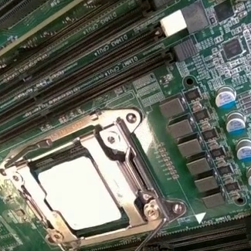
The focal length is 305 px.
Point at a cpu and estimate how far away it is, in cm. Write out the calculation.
Position in the image: (81, 194)
Edges: (59, 163), (94, 225)
Size in pixels = √((94 − 59)² + (225 − 163)²) = 71 px
True size ≈ 4.2 cm
Depth = focal length × true size ÷ size in pixels = 305 × 4.2 ÷ 71 = 18.0 cm
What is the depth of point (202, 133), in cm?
14.3
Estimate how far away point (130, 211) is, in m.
0.17
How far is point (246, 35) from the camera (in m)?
0.12
